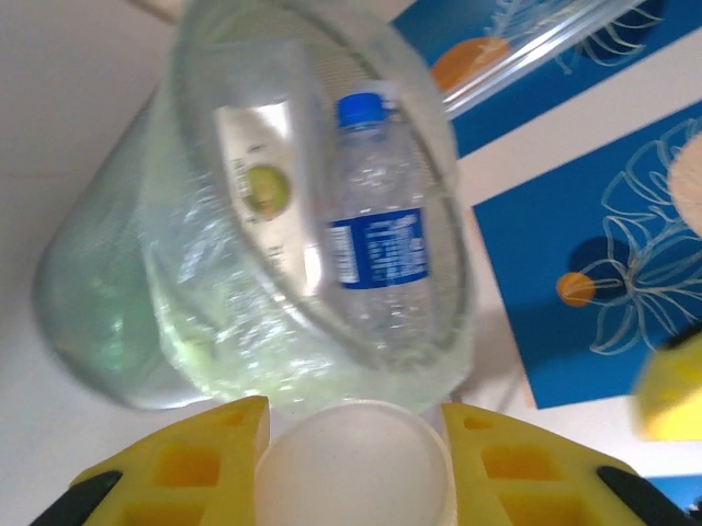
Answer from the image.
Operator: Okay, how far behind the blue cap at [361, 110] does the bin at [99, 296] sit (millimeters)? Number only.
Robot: 56
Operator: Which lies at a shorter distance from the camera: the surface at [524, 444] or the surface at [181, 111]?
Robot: surface at [524, 444]
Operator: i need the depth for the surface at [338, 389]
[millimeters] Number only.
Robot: 190
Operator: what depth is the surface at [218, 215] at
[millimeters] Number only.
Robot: 181
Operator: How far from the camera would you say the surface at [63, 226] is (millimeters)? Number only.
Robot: 342
